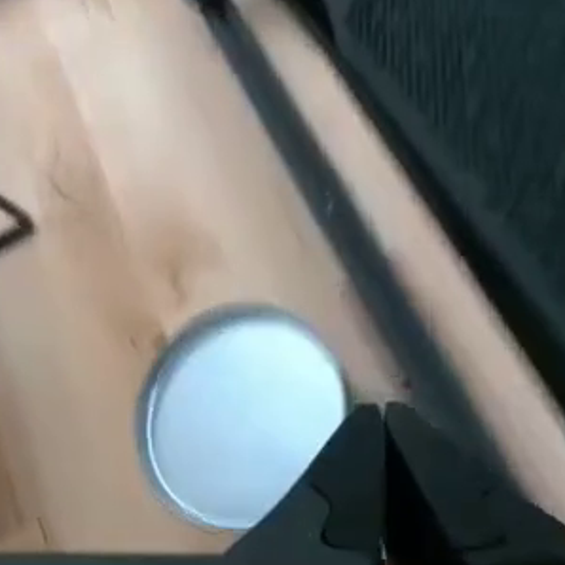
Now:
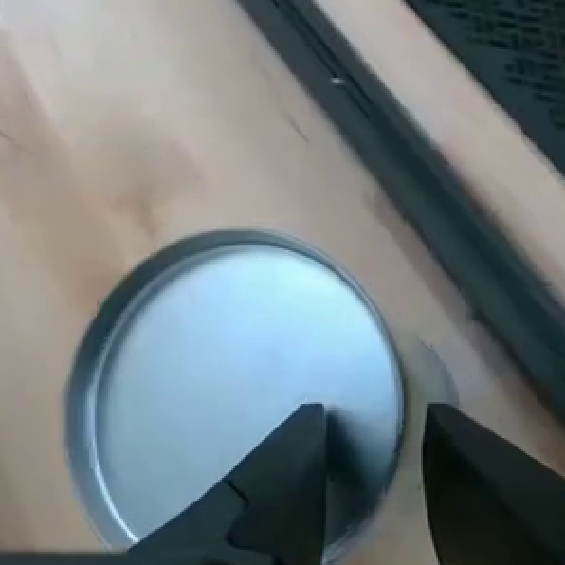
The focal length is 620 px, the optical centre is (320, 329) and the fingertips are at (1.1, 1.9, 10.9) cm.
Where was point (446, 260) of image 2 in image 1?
[392, 342]
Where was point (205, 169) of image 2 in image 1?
[228, 252]
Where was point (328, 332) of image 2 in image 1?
[309, 391]
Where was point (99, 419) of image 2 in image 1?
[154, 438]
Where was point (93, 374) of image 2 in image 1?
[149, 404]
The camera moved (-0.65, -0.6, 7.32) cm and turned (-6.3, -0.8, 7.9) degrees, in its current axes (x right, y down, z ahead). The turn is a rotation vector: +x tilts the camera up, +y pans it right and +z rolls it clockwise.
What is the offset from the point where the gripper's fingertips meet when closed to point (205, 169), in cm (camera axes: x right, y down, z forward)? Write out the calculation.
Match in image 1: (228, 252)
Lens distortion: small
Without the rotation = (228, 252) rotated by (6.3, 0.8, -7.9) degrees = (221, 195)
Parallax in y = 195 − 169 = 26 px
Pixels from centre = 195 − 329 = -134 px
Depth = (focal length × move down − pixels from centre × move ahead) / parallax = (620 × (-0.6) − (-134) × 7.32) / 26 = (-372 − (-980.88)) / 26 = 608.88 / 26 = 23.4 cm
Right of the camera = (x − centre x) × depth / focal length = (205 − 320) × 23.4 / 620 = -4.3 cm
Down from the camera = (y − centre y) × depth / focal length = (169 − 329) × 23.4 / 620 = -6.0 cm
From the fingertips = (right, down, depth) − fingertips = (-4.3, -6.0, 23.4) − (1.1, 1.9, 10.9) = (-5.4, -7.9, 12.5) cm
Is that point where the fingertips would close? no
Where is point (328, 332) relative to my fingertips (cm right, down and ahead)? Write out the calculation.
Match in image 1: (309, 391)
Lens distortion: small
Without the rotation = (309, 391) rotated by (6.3, 0.8, -7.9) degrees = (322, 323)
Parallax in y = 323 − 332 = -9 px, too small to triangulate
Estimated depth ≈ 11.2 cm
Right of the camera = (x − centre x) × depth / focal length = (328 − 320) × 11.2 / 620 = 0.1 cm
Down from the camera = (y − centre y) × depth / focal length = (332 − 329) × 11.2 / 620 = 0.1 cm
From the fingertips = (right, down, depth) − fingertips = (0.1, 0.1, 11.2) − (1.1, 1.9, 10.9) = (-1.0, -1.8, 0.3) cm
Is that point where the fingertips would close? maybe
